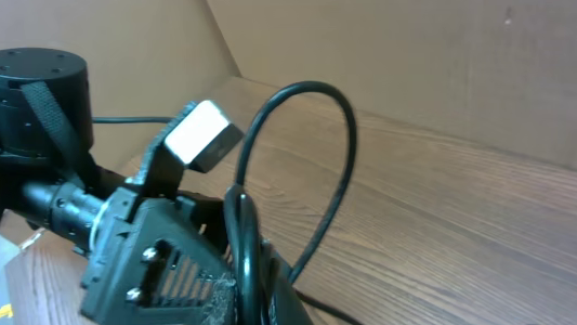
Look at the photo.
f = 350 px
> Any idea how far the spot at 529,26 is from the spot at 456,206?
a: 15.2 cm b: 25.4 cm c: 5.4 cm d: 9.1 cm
b
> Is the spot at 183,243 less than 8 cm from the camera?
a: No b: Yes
a
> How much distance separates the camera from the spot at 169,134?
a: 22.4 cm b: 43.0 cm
a
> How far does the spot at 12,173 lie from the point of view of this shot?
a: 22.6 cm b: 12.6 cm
a
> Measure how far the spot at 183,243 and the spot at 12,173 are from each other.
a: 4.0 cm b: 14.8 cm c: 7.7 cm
b
